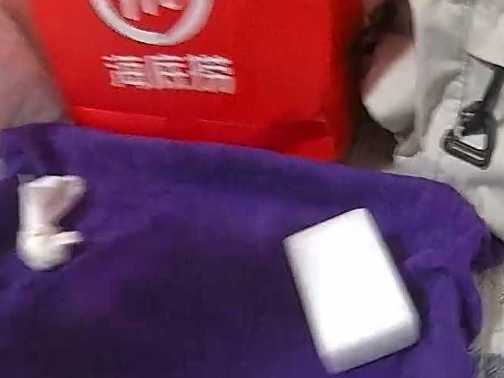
the white sponge block at pixel (355, 301) width across:
0.053 metres.
spatial distance the white sponge block at pixel (355, 301) to the purple towel at pixel (178, 308):
0.110 metres.
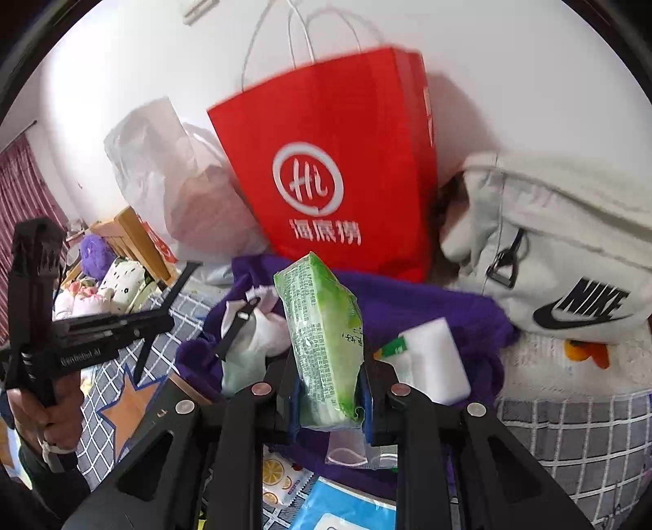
the green tissue pack at pixel (322, 312) width across:
0.030 metres.
